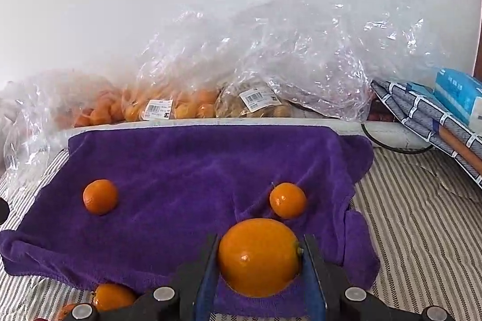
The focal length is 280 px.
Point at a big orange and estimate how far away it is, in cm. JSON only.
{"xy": [257, 256], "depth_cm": 10.1}
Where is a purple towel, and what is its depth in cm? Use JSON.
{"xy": [185, 183], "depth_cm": 29.2}
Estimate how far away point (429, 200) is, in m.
0.263
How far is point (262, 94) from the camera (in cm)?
38.5
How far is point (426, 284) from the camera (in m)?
0.187
